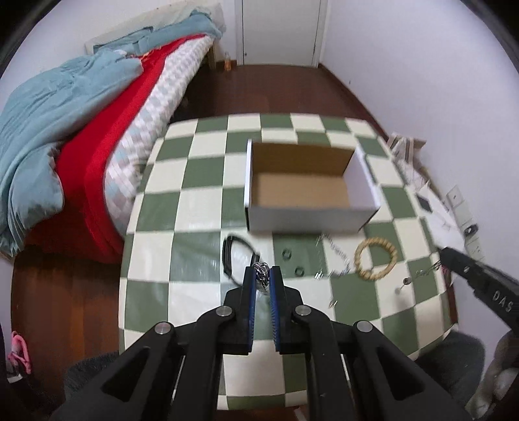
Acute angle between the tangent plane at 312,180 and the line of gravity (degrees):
87
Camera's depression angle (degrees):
59
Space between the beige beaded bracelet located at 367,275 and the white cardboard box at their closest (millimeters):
18
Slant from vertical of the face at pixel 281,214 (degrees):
0
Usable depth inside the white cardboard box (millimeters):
69
